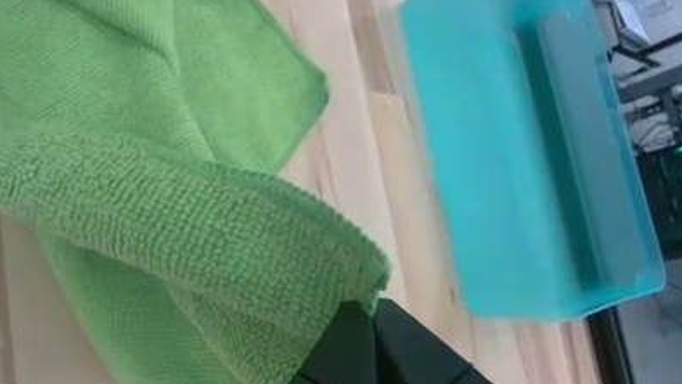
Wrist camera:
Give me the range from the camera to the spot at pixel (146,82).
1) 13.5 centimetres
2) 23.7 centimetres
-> 2
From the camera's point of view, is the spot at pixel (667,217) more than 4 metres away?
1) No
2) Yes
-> 1
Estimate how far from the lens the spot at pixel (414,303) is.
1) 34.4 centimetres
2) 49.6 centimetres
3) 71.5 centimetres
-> 1
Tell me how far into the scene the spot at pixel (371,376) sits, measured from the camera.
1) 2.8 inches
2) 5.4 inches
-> 1
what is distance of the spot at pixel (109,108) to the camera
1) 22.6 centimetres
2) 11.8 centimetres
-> 1
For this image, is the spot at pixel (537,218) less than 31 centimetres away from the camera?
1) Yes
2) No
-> 2
